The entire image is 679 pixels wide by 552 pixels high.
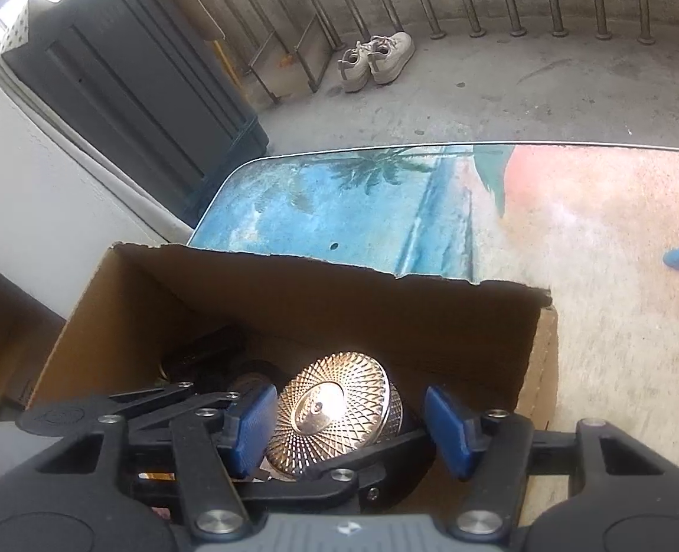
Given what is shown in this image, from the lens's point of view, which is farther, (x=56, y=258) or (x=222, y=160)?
(x=222, y=160)

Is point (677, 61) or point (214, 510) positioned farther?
point (677, 61)

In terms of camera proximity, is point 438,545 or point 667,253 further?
point 667,253

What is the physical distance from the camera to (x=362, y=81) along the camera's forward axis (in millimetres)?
1448

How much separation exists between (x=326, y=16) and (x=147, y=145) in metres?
1.064

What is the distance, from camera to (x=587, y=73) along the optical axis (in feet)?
3.496

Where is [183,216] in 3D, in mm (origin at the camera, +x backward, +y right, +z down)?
(-1236, -452, -174)

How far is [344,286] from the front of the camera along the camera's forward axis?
20.2cm

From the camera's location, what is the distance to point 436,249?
332mm

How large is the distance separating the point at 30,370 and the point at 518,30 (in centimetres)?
186.1

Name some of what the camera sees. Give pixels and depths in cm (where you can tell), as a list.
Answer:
- lid (328, 412)
- beach-print table (609, 259): 26.2 cm

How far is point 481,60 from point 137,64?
1.056 metres

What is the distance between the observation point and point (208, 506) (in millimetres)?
62

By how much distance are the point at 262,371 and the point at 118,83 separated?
103.3 centimetres

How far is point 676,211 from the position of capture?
0.253 meters

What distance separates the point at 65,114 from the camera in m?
0.892

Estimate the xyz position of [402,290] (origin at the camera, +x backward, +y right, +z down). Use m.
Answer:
(-0.187, 0.027, 0.006)

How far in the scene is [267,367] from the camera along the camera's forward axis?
0.295m
